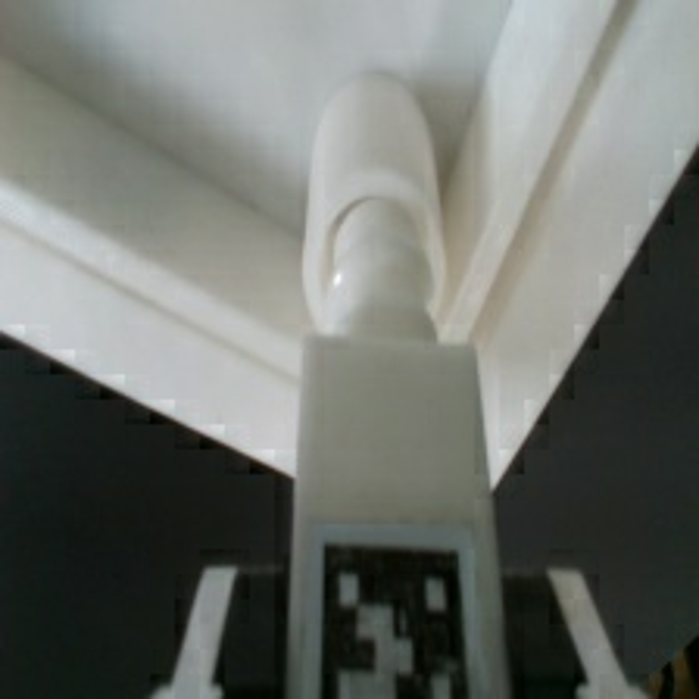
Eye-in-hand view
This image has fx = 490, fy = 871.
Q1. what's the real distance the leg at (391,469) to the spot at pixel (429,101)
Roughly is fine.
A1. Taking depth into account, the leg at (391,469) and the spot at pixel (429,101) are 70mm apart.

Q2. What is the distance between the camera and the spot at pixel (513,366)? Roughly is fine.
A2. The spot at pixel (513,366) sits 126mm from the camera.

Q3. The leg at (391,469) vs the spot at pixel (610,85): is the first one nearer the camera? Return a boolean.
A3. true

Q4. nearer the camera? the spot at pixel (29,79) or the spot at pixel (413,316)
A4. The spot at pixel (29,79) and the spot at pixel (413,316) differ in depth, and the closer of them is the spot at pixel (413,316).

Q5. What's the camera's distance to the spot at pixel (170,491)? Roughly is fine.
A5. The spot at pixel (170,491) appears at a camera distance of 190mm.

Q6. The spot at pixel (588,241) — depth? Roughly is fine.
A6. Relative to the camera, the spot at pixel (588,241) sits at a depth of 111mm.

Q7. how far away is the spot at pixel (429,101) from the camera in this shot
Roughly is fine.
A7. The spot at pixel (429,101) lies at roughly 124mm from the camera.

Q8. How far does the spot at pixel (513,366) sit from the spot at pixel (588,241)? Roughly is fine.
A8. The spot at pixel (588,241) and the spot at pixel (513,366) sit about 25mm from each other.

